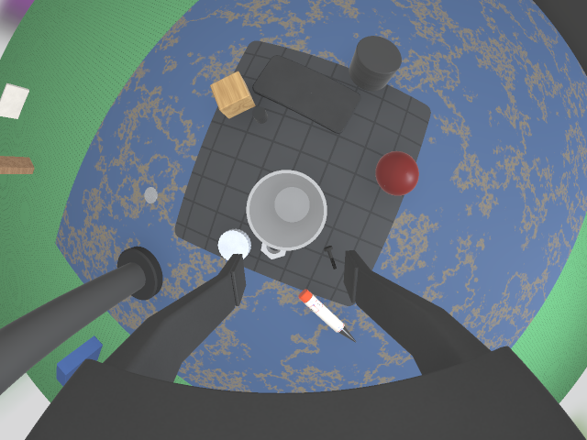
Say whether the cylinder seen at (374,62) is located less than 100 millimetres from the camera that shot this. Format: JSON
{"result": false}
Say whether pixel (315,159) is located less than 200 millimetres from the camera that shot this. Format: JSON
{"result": false}
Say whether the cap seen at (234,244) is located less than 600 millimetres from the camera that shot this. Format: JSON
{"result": true}
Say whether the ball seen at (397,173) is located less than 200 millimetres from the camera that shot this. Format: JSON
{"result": false}
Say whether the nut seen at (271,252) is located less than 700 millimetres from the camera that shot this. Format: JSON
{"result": true}
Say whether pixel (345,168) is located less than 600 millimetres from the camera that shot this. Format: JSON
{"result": true}
